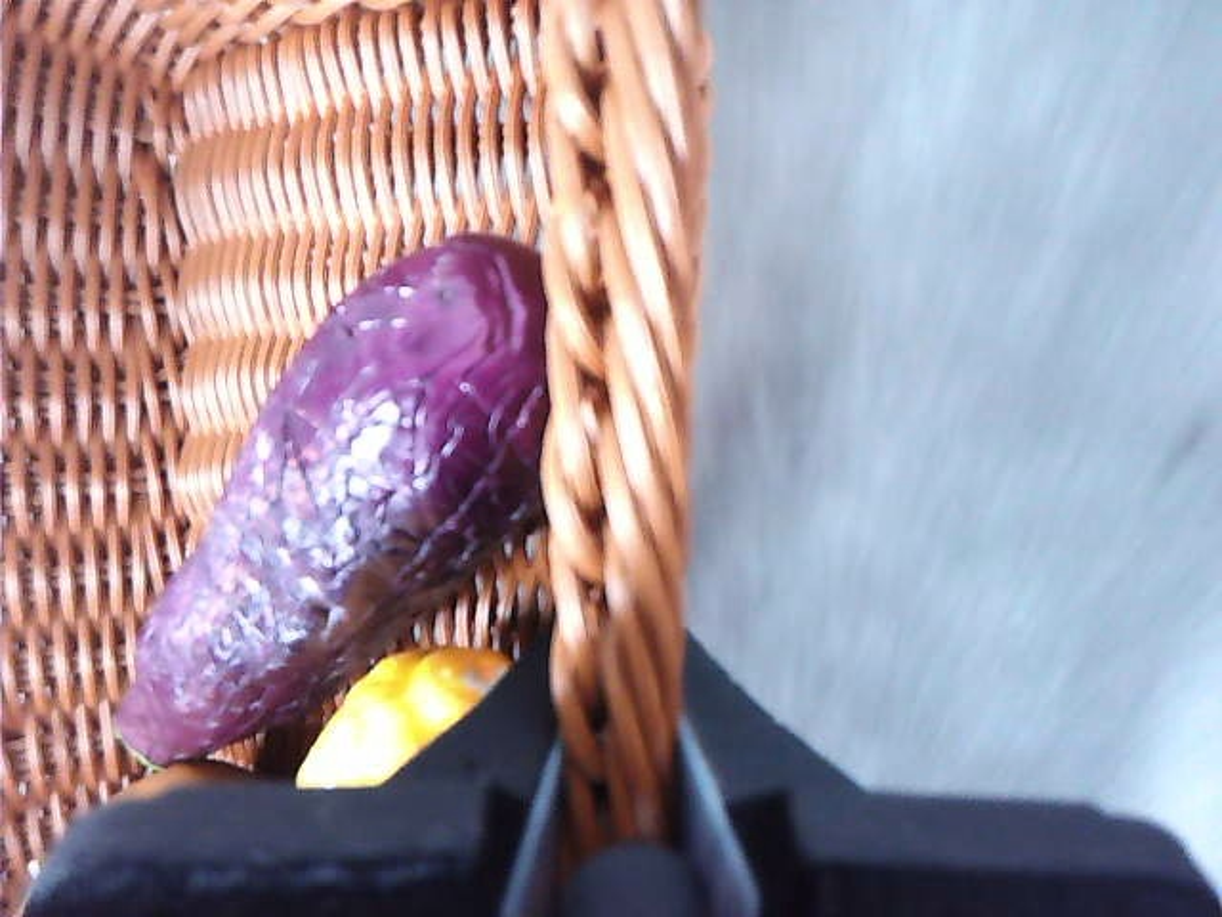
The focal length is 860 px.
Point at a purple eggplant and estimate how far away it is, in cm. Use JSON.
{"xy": [388, 467], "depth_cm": 13.0}
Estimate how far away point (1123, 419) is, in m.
0.180
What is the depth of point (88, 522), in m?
0.214
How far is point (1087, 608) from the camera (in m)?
0.182
